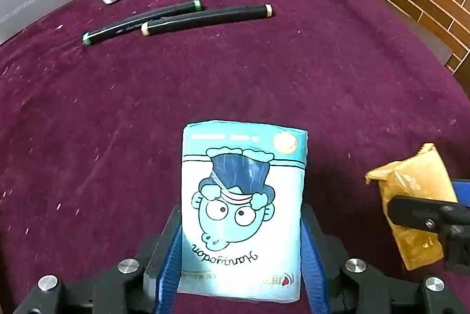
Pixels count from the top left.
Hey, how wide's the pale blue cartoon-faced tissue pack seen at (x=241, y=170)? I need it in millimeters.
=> 46
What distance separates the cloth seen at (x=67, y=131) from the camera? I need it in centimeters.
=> 23.9
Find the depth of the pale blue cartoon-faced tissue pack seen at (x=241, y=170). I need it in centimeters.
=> 10.8
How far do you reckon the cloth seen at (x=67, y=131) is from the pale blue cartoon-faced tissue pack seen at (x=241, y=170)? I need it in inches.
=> 8.5
